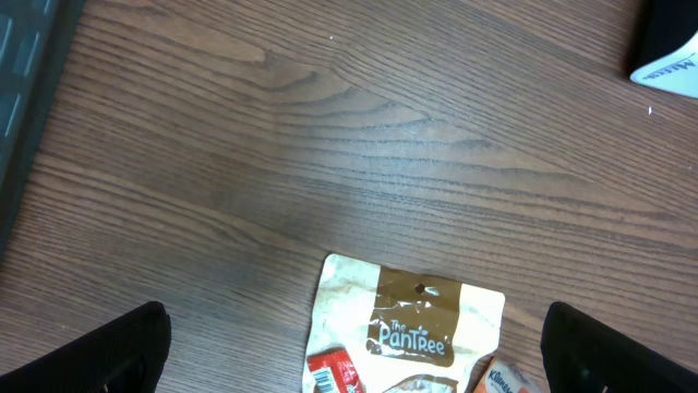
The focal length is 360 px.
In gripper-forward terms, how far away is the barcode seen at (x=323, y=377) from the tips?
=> about 10.7 cm
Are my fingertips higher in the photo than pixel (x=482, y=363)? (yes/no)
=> yes
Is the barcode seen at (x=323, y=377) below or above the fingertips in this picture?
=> below
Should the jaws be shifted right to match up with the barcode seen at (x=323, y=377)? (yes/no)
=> no
